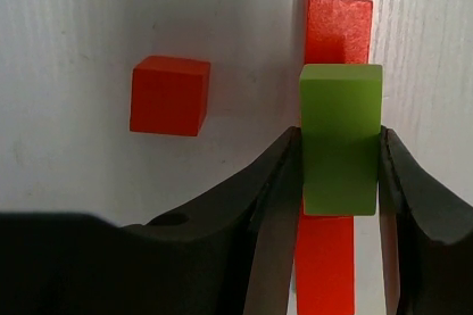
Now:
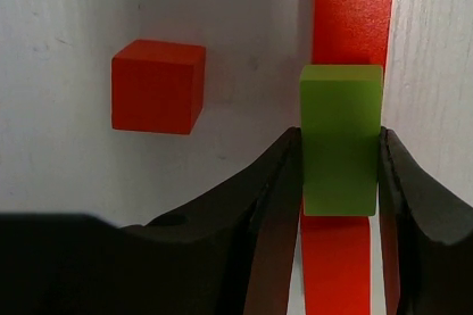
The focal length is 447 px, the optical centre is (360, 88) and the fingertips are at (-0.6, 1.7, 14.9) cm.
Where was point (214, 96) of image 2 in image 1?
[217, 105]
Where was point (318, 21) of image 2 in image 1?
[309, 39]
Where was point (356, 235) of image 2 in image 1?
[342, 230]
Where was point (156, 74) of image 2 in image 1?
[170, 83]
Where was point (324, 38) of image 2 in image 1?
[314, 53]
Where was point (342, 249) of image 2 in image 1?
[330, 243]
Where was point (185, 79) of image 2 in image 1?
[195, 87]
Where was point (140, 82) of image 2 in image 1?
[156, 90]
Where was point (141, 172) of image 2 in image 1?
[148, 174]
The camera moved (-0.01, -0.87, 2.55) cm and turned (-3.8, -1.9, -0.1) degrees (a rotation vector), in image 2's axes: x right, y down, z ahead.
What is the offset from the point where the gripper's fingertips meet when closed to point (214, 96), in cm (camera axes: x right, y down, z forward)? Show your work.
Match in image 1: (217, 105)
Lens distortion: small
Corrected for the turn = (217, 105) rotated by (3.8, 1.9, 0.1) degrees = (233, 75)
Disparity in y = 75 - 96 = -21 px
Pixels from centre = 75 - 88 = -13 px
Depth = (focal length * move down - pixels from centre * move ahead) / disparity = (447 * (-0.87) - (-13) * 2.55) / (-21) = (-388.89 - (-33.15)) / (-21) = -355.74 / (-21) = 16.9 cm
Right of the camera = (x - centre x) * depth / focal length = (214 - 360) * 16.9 / 447 = -5.5 cm
Down from the camera = (y - centre y) * depth / focal length = (96 - 88) * 16.9 / 447 = 0.3 cm
From the fingertips = (right, down, depth) - fingertips = (-5.5, 0.3, 16.9) - (-0.6, 1.7, 14.9) = (-4.9, -1.4, 2.0) cm
Would closing now pinch that exact spot? no
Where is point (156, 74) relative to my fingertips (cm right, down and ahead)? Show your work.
Match in image 1: (170, 83)
Lens distortion: small
Corrected for the turn = (170, 83) rotated by (3.8, 1.9, 0.1) degrees = (187, 53)
Disparity in x = 187 - 156 = 31 px
Pixels from centre = 187 - 360 = -173 px
Depth = (focal length * move right - pixels from centre * move ahead) / disparity = (447 * (-0.01) - (-173) * 2.55) / 31 = (-4.47 - (-441.15)) / 31 = 436.68 / 31 = 14.1 cm
Right of the camera = (x - centre x) * depth / focal length = (156 - 360) * 14.1 / 447 = -6.4 cm
Down from the camera = (y - centre y) * depth / focal length = (74 - 88) * 14.1 / 447 = -0.4 cm
From the fingertips = (right, down, depth) - fingertips = (-6.4, -0.4, 14.1) - (-0.6, 1.7, 14.9) = (-5.8, -2.1, -0.8) cm
Would closing now pinch that exact spot? no
